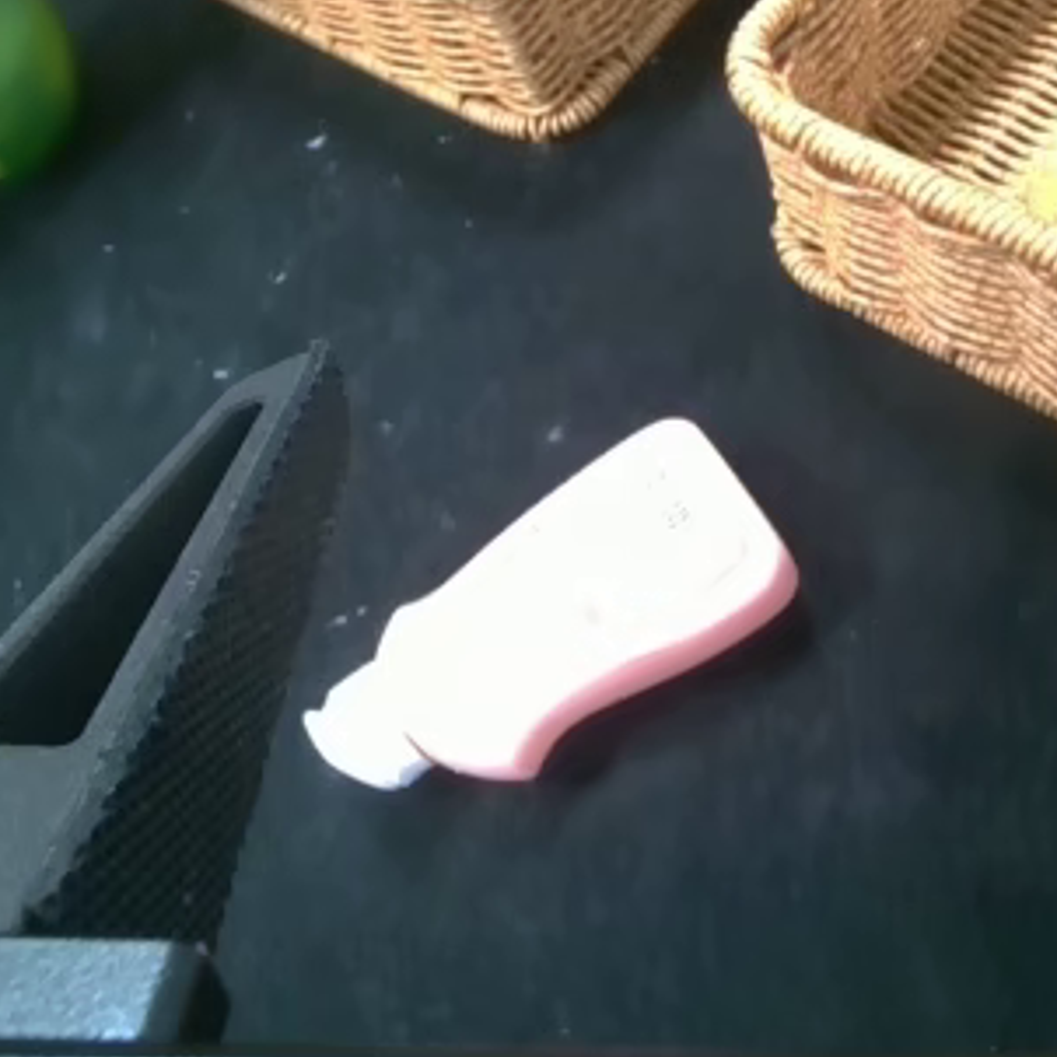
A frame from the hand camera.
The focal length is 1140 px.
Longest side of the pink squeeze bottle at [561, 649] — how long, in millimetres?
around 111 mm

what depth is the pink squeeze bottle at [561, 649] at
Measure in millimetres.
around 252 mm

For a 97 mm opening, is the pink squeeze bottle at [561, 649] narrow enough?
yes

